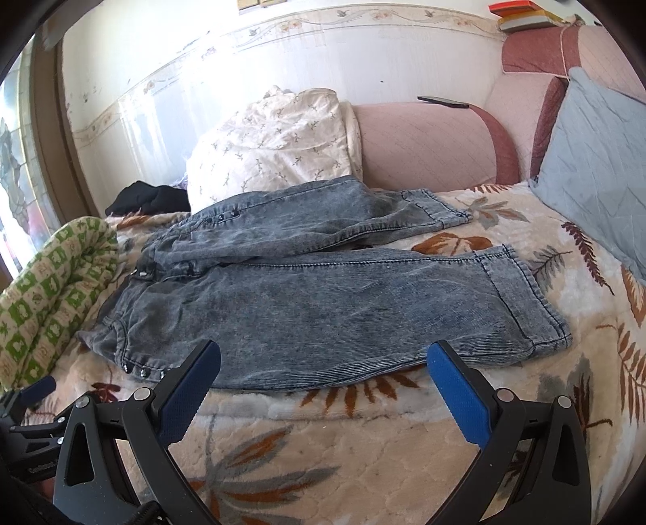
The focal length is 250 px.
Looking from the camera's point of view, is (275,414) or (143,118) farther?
(143,118)

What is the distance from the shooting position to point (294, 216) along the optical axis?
0.409 m

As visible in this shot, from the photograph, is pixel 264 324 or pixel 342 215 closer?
pixel 264 324

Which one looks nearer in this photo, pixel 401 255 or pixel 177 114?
pixel 401 255

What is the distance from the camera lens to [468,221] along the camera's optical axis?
1.176ft

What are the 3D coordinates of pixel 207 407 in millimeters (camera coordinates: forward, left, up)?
(192, 107, -132)

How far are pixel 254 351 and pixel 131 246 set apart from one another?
53.5 centimetres

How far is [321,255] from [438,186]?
365 mm

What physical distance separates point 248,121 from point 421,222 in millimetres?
452

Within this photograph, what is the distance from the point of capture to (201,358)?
9.2 cm

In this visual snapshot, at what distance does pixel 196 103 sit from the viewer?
66.7cm

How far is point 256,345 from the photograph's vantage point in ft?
0.772

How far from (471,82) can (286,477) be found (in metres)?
1.051

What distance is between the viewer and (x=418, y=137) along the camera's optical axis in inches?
18.79

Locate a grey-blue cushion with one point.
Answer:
(598, 169)

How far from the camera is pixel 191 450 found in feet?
0.508

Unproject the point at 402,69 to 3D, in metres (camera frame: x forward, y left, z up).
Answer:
(0.570, -0.264, 0.641)

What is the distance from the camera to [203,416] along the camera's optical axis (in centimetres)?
18.4
